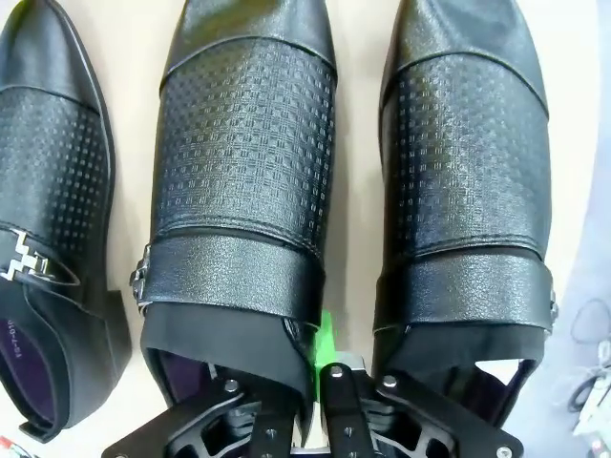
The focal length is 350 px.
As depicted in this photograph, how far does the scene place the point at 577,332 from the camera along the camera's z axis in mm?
1181

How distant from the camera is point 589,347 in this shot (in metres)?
1.208

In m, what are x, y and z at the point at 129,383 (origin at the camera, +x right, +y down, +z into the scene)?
(-0.145, 0.121, 0.240)

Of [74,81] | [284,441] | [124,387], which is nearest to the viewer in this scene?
[284,441]

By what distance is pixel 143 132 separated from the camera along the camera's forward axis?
0.171 metres

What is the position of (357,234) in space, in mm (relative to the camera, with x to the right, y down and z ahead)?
(27, -1, 183)

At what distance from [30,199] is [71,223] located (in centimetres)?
2.7

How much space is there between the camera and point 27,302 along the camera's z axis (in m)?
0.122

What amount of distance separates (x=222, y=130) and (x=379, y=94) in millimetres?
85

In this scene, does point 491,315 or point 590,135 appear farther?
point 590,135

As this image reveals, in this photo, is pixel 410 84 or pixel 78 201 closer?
pixel 410 84

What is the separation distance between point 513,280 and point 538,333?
0.88 inches

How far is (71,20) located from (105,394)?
0.236 metres

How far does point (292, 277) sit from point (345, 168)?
85mm

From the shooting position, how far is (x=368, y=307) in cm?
19.8

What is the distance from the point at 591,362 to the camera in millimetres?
1238

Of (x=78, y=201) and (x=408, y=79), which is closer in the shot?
(x=408, y=79)

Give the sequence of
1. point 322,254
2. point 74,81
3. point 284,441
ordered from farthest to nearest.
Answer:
point 74,81
point 322,254
point 284,441

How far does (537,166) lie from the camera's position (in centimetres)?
11.0

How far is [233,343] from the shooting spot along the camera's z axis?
0.092 m

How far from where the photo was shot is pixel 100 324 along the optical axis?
17.7 cm

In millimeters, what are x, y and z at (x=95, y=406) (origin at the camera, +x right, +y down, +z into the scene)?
(-140, 114, 180)

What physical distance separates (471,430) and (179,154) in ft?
0.411
